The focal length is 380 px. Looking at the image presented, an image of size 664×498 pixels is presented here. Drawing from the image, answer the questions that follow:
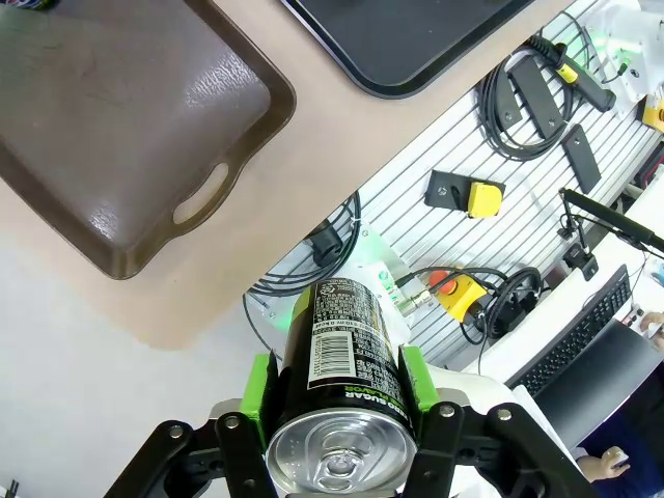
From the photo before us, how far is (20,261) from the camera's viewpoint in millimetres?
361

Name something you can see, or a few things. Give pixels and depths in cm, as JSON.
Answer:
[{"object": "black can", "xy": [348, 348], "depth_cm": 14.1}]

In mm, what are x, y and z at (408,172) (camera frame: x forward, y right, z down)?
(584, 122, -129)

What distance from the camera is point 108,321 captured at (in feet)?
1.42

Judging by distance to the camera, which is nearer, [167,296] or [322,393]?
[322,393]

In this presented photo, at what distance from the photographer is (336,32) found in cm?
33.4

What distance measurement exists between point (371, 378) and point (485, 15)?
423 millimetres

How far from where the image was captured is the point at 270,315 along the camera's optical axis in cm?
62.0

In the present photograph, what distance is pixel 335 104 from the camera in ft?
1.21

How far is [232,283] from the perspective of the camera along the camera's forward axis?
1.451 ft

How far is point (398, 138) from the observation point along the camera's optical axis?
1.310ft

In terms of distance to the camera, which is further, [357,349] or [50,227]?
[50,227]

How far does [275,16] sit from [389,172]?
320 mm

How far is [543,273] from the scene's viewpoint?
2.505 feet

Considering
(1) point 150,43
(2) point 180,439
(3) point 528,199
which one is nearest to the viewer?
(2) point 180,439

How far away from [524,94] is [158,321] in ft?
2.19

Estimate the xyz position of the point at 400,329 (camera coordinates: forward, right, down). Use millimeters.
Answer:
(626, 118, 129)

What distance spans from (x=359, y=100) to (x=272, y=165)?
0.377 feet
